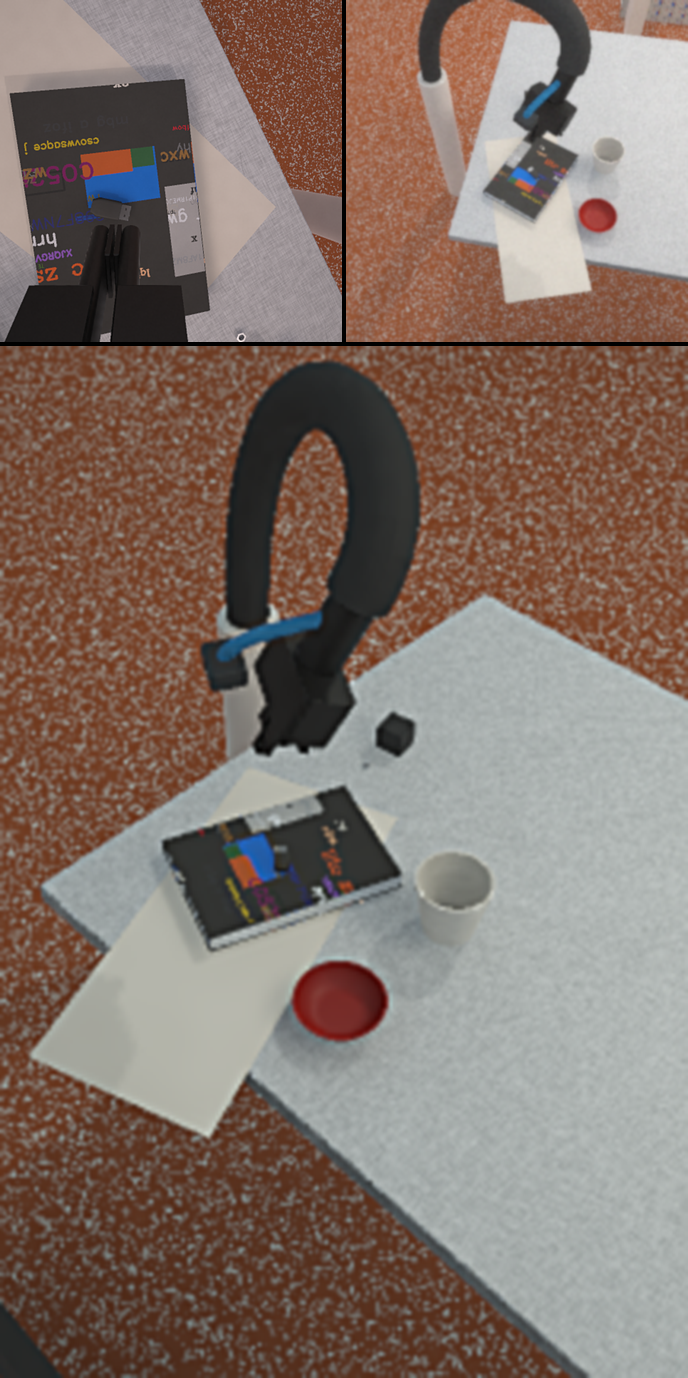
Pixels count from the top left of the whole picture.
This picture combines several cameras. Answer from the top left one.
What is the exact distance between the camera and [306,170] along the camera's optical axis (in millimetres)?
1123

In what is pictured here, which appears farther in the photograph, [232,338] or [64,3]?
[232,338]

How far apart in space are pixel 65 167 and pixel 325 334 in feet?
1.158

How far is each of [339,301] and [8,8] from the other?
1.553 ft

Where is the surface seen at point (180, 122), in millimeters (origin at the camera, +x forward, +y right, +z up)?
(290, 8, 46)

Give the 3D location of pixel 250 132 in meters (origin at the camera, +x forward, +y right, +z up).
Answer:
(0.331, 0.086, 0.041)

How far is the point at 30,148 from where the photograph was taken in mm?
260

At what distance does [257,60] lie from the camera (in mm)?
1057

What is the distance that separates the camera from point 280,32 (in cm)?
107.1

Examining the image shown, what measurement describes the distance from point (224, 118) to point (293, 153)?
87.3 cm

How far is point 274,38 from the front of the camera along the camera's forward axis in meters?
1.067

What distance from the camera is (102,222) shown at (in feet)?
0.912

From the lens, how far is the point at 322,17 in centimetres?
110.5

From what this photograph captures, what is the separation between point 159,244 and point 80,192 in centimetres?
9.1

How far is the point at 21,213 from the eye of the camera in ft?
0.921
